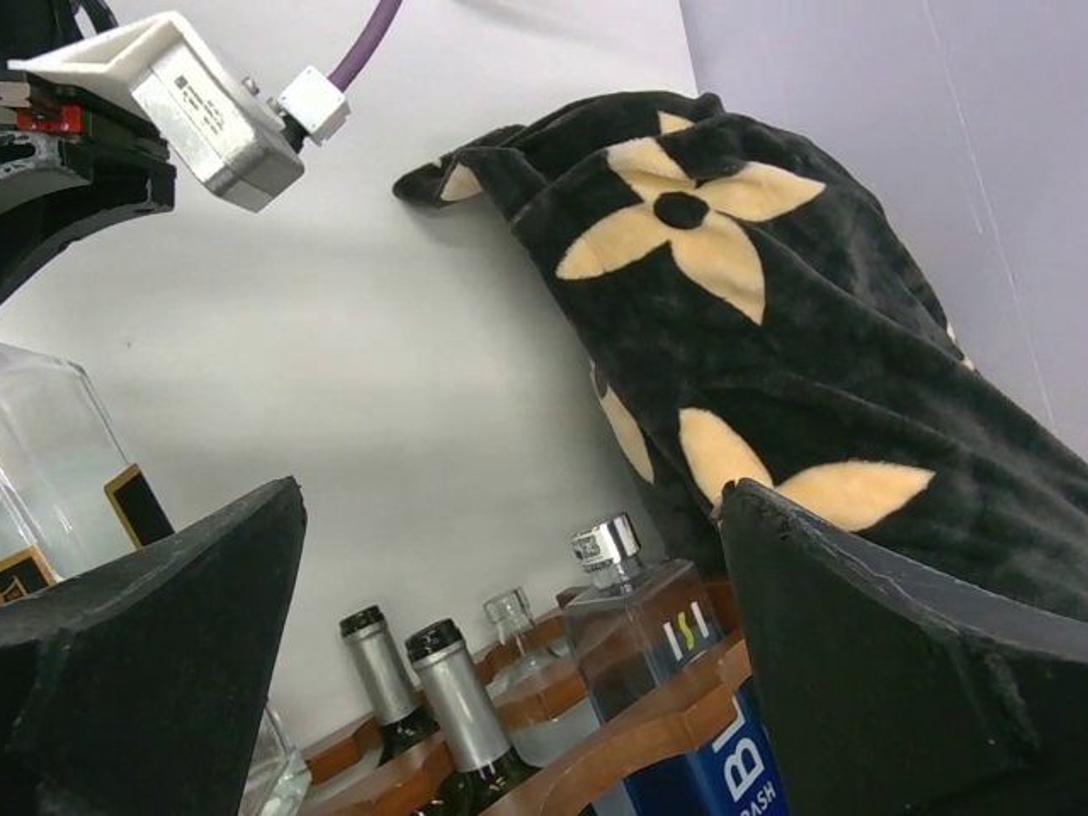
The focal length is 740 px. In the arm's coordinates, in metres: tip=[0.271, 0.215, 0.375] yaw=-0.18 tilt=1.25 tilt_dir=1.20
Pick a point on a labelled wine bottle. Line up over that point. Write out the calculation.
Labelled wine bottle: pixel (403, 721)
Going straight down, the gripper lands at: (220, 597)
Gap right in the picture ≈ 0.104 m
Gap up in the picture ≈ -0.071 m
Picture right, in the arm's axes = (cos(yaw), sin(yaw)) = (cos(-0.18), sin(-0.18)) = (0.984, -0.179)
Picture up, in the arm's axes = (-sin(yaw), cos(yaw)) = (0.179, 0.984)
Move = gap right · picture right + gap up · picture up = 0.104 · (0.984, -0.179) + (-0.071) · (0.179, 0.984) = (0.090, -0.088) m
New position = tip + move = (0.271, 0.215) + (0.090, -0.088) = (0.361, 0.127) m
Length of the move = √(0.090² + (-0.088)²) = 0.126 m
Lined up before the move (within 0.02 m)? 0.126 ≥ 0.02, so no
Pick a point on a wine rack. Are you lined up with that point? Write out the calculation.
Wine rack: pixel (684, 713)
Going straight down, the gripper lands at: (220, 597)
Gap right in the picture ≈ 0.136 m
Gap up in the picture ≈ -0.055 m
Picture right, in the arm's axes = (cos(yaw), sin(yaw)) = (cos(-0.18), sin(-0.18)) = (0.984, -0.179)
Picture up, in the arm's axes = (-sin(yaw), cos(yaw)) = (0.179, 0.984)
Move = gap right · picture right + gap up · picture up = 0.136 · (0.984, -0.179) + (-0.055) · (0.179, 0.984) = (0.124, -0.078) m
New position = tip + move = (0.271, 0.215) + (0.124, -0.078) = (0.395, 0.137) m
Length of the move = √(0.124² + (-0.078)²) = 0.146 m
Lined up (within 0.02 m)? 0.146 ≥ 0.02, so no
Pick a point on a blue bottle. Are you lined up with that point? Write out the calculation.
Blue bottle: pixel (640, 619)
Going straight down, the gripper lands at: (220, 597)
Gap right in the picture ≈ 0.166 m
Gap up in the picture ≈ -0.017 m
Picture right, in the arm's axes = (cos(yaw), sin(yaw)) = (cos(-0.18), sin(-0.18)) = (0.984, -0.179)
Picture up, in the arm's axes = (-sin(yaw), cos(yaw)) = (0.179, 0.984)
Move = gap right · picture right + gap up · picture up = 0.166 · (0.984, -0.179) + (-0.017) · (0.179, 0.984) = (0.160, -0.046) m
New position = tip + move = (0.271, 0.215) + (0.160, -0.046) = (0.431, 0.169) m
Length of the move = √(0.160² + (-0.046)²) = 0.166 m
Lined up (within 0.02 m)? 0.166 ≥ 0.02, so no
